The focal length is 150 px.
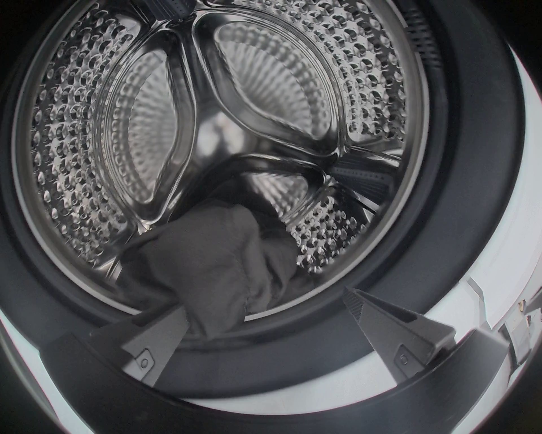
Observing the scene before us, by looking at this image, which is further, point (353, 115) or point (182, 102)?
point (353, 115)

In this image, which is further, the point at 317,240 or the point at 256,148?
the point at 317,240

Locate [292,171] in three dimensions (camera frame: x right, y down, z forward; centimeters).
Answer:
(4.5, -9.6, 29.3)

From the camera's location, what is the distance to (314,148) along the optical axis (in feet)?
0.91

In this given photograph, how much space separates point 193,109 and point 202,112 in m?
0.02

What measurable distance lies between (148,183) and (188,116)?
14.6cm

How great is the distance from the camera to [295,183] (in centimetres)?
31.9

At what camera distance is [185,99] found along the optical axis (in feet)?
0.54

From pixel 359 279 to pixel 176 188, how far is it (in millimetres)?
293

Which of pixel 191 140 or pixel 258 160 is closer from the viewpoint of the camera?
pixel 191 140

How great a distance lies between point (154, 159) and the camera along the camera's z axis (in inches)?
8.03

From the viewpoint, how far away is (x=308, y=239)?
12.12 inches

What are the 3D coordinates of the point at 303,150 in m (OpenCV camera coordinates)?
(0.066, -0.133, 0.272)

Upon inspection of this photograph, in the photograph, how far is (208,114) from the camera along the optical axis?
18.5 cm

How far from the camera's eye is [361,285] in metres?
0.11

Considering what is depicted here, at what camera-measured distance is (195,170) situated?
0.727ft

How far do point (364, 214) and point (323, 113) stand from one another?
8.59 inches
